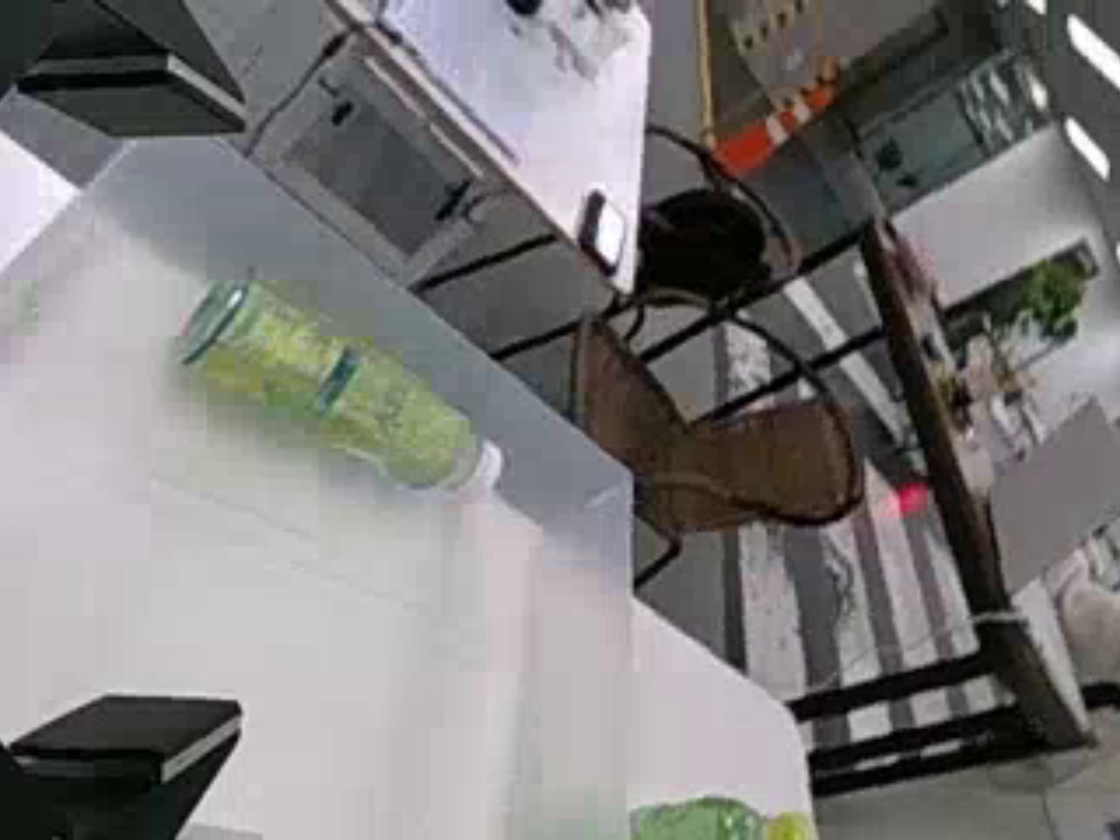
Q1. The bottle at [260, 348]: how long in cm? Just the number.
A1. 18.4

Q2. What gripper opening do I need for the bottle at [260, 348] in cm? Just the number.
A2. 5.5

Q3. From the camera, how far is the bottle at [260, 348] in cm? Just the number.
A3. 35.5

